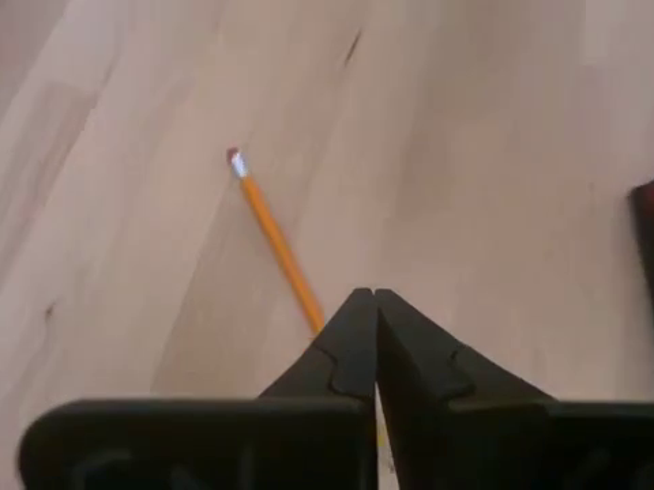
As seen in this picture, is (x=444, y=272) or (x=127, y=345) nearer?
(x=127, y=345)

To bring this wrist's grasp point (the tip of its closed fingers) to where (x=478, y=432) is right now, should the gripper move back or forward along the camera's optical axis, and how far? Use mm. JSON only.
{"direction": "back", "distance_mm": 62}

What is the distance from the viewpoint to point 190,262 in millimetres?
239

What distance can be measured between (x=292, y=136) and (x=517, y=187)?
138 millimetres

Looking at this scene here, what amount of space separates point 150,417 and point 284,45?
28.5cm

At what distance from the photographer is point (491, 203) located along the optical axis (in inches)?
10.29

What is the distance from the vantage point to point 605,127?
281 millimetres

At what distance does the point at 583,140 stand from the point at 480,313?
13.3cm

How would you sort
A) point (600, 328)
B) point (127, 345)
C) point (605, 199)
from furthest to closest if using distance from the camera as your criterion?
point (605, 199), point (600, 328), point (127, 345)

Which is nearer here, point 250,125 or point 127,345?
point 127,345

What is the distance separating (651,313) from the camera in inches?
9.84

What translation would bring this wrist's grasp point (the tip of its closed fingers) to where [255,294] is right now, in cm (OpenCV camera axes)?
(-4.8, 0.8, 12.8)

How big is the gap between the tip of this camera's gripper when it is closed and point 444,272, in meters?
0.15

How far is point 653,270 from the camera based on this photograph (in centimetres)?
24.9

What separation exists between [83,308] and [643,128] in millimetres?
351

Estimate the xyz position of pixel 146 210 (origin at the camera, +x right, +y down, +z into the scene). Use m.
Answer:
(-0.101, -0.019, 0.246)

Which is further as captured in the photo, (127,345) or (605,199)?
(605,199)

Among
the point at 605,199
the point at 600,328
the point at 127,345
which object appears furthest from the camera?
the point at 605,199

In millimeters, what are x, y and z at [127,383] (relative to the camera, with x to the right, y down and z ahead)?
(-100, 69, 220)

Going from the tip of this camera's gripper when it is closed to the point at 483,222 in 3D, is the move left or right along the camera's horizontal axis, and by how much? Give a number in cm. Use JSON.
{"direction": "right", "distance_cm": 8.1}

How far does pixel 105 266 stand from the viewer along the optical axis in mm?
236

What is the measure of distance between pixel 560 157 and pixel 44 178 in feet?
1.00

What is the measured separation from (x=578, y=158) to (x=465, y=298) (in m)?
0.12

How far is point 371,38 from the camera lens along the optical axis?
11.31 inches

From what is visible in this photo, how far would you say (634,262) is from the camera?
0.846ft

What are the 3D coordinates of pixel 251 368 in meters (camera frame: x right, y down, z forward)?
(-0.039, 0.063, 0.227)

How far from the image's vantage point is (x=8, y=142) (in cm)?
25.1
